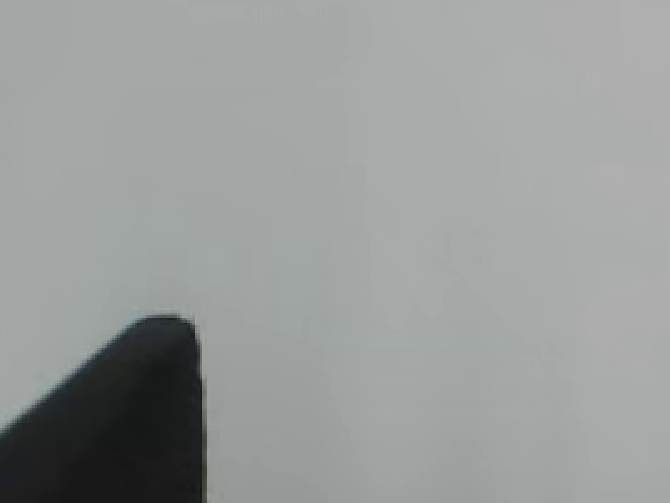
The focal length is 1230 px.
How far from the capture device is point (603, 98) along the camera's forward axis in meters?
0.421

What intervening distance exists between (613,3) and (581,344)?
0.137 m

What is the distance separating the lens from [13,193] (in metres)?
0.426

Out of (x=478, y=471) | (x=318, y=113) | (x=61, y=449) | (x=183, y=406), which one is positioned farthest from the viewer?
(x=318, y=113)

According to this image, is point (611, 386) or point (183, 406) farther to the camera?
point (611, 386)

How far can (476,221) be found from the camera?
15.90 inches

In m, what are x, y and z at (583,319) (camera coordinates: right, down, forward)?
(0.077, 0.022, 0.384)

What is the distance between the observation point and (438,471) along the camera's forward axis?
36.7cm

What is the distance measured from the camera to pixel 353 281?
1.308ft

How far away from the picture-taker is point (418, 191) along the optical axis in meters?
0.412

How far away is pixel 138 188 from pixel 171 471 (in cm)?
31.3

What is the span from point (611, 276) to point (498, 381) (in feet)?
0.166

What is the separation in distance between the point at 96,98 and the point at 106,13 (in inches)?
1.50

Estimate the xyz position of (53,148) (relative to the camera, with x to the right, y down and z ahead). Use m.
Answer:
(-0.094, -0.036, 0.433)

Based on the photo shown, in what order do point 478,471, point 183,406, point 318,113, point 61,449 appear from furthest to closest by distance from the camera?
point 318,113, point 478,471, point 183,406, point 61,449

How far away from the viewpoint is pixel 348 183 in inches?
16.35

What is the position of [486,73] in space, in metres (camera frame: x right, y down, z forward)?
(0.053, -0.062, 0.431)

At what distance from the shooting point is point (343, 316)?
393 millimetres

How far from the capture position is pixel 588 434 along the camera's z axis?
1.205 ft

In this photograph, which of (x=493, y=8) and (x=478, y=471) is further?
(x=493, y=8)

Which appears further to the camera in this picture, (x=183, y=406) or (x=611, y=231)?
(x=611, y=231)

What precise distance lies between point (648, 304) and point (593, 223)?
0.033m

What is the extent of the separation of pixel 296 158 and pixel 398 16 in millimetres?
70
